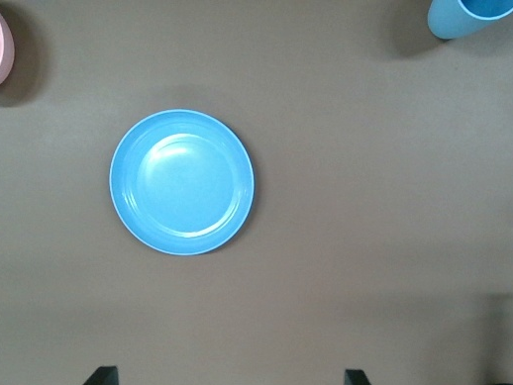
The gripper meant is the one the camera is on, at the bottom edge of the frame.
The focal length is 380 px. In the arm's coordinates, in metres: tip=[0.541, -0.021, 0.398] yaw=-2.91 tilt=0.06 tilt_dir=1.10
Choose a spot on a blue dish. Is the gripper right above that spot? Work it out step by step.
Blue dish: pixel (181, 182)
Where the gripper would land: (260, 235)
Offset right in the image ~ -0.111 m
Offset up in the image ~ 0.078 m
Image right, in the arm's axes = (cos(yaw), sin(yaw)) = (cos(-2.91), sin(-2.91)) = (-0.973, -0.230)
Image up, in the arm's axes = (-sin(yaw), cos(yaw)) = (0.230, -0.973)
Move = offset right * image right + offset up * image up = -0.111 * (-0.973, -0.230) + 0.078 * (0.230, -0.973) = (0.126, -0.050) m
Target = tip + move = (0.541, -0.021) + (0.126, -0.050) = (0.667, -0.071) m
Length of the move = sqrt(0.126**2 + (-0.050)**2) = 0.136 m
Lined up (within 0.02 m)? 0.136 >= 0.02, so no
